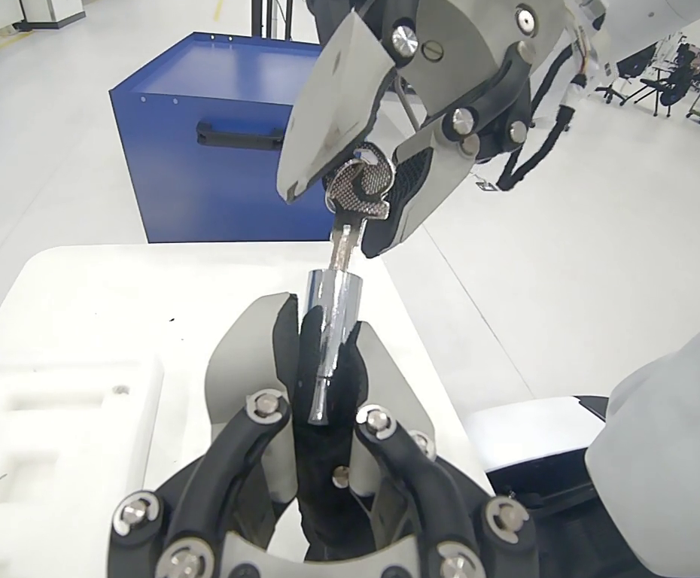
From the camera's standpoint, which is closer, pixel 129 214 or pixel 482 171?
pixel 129 214

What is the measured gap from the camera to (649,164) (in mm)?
3713

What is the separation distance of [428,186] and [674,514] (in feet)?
1.25

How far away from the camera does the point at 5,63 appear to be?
3327mm

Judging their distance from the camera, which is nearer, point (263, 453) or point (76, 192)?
point (263, 453)

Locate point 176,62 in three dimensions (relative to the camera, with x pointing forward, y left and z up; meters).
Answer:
(0.757, 0.361, 0.475)

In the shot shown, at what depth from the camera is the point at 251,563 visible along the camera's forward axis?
0.06m

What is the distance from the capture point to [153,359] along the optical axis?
400 mm

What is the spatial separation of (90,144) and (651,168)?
15.553ft

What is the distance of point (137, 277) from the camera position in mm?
550

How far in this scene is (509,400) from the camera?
127.4 centimetres

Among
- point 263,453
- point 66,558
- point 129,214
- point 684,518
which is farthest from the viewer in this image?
point 129,214

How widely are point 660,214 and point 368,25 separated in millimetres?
3602

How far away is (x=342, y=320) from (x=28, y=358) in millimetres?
454

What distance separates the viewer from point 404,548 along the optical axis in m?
0.06

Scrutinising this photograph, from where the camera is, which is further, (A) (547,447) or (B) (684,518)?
(A) (547,447)

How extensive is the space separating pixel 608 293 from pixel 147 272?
83.45 inches

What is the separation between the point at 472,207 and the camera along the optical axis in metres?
2.37

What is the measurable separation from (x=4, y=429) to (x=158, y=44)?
5.23m

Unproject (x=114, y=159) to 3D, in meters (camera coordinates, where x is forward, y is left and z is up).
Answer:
(2.114, 1.418, 0.784)

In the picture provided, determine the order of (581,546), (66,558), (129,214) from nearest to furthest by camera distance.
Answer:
(66,558)
(581,546)
(129,214)

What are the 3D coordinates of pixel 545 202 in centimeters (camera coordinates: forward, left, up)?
(260.6, -133.6, 58.6)

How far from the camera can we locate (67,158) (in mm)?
2049
